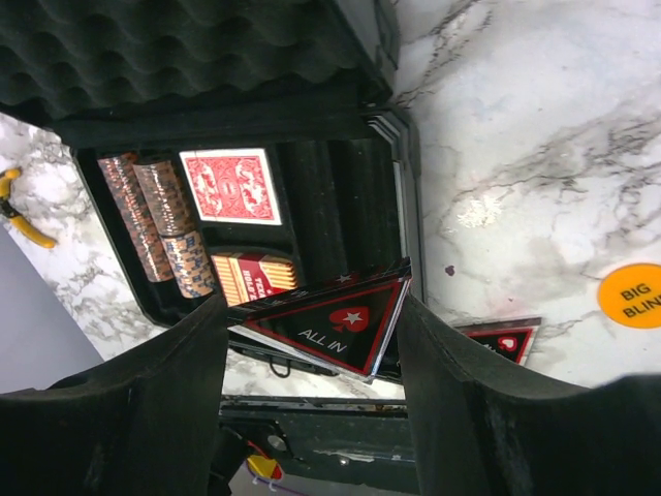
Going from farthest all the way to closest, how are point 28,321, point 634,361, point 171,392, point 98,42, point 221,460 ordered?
point 28,321, point 221,460, point 634,361, point 98,42, point 171,392

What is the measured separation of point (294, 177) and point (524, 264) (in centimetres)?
18.3

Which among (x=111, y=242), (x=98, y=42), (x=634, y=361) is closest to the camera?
(x=98, y=42)

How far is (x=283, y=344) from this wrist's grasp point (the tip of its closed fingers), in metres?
0.023

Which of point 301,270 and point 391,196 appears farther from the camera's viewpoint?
point 301,270

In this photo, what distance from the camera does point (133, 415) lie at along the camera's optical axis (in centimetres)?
6.6

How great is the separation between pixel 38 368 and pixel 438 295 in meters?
0.681

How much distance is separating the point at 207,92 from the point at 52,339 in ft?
2.052

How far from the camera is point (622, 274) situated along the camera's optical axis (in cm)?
26.1

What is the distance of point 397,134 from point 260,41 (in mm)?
89

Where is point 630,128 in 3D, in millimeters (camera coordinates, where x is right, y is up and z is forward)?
(166, 68, 224)

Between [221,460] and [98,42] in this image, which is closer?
[98,42]

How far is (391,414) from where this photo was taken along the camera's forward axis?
44.1 cm

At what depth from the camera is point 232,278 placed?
0.393m

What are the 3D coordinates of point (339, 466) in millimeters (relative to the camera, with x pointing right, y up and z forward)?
(7, -283, 527)

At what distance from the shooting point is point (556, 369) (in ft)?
1.049

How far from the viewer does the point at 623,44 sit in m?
0.209

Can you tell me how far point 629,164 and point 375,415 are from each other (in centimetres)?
34.6

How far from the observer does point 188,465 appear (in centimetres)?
9.0

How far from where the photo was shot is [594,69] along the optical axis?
21.9cm

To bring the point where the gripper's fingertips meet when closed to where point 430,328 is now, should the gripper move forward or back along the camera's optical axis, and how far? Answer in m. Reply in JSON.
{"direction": "back", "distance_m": 0.045}

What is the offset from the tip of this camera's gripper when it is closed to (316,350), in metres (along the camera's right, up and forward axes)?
(-0.001, -0.019, 0.009)

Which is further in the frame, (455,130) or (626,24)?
(455,130)

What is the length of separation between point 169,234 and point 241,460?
38.1 centimetres

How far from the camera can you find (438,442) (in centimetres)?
8.2

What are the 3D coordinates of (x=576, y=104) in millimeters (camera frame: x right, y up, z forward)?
(139, 84, 230)

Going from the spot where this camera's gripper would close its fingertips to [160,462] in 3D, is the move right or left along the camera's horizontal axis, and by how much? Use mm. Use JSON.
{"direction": "left", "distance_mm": 27}
